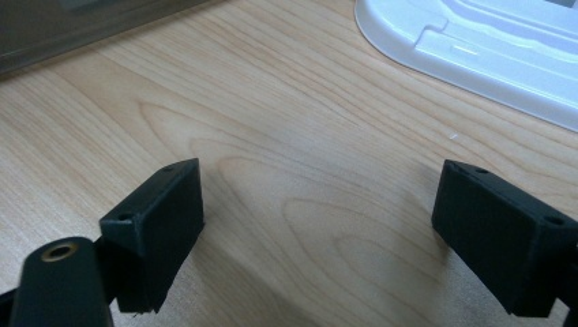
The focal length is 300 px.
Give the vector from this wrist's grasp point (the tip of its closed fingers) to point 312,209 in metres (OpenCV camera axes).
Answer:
(0.000, 0.009, -0.009)

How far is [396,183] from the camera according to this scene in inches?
4.23

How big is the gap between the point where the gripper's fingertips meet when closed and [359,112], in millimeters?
36

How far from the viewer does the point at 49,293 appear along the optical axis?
49 mm

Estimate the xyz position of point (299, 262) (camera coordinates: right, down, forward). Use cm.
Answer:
(0.3, 3.2, 9.5)

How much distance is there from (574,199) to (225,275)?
123mm

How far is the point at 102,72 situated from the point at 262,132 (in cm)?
8.1

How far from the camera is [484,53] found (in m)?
0.126

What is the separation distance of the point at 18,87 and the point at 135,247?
0.403 ft

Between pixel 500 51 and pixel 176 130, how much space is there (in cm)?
14.2

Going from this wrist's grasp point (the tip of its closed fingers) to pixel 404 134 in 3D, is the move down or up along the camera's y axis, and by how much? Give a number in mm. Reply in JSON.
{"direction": "up", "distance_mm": 18}

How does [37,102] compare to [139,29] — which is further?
[139,29]

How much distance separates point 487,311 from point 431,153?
0.055 m

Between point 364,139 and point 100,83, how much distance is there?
117 mm

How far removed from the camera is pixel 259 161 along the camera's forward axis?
112mm

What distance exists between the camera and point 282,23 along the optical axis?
0.148 m

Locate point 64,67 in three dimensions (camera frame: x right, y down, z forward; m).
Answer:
(-0.103, -0.044, 0.136)

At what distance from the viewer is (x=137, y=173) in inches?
4.33

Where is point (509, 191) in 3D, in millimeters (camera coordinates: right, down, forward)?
(50, 6, 66)

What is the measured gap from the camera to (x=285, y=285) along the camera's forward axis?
3.60 inches

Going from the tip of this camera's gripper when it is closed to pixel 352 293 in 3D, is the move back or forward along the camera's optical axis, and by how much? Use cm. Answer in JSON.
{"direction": "back", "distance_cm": 2.2}

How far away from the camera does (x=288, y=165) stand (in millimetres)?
111

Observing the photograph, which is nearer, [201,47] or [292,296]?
[292,296]

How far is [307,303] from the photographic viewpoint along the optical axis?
3.51 inches

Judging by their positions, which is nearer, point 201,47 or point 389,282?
point 389,282

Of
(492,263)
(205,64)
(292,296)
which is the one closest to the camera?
(492,263)

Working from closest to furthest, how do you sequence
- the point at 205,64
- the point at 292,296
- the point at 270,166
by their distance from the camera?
the point at 292,296
the point at 270,166
the point at 205,64
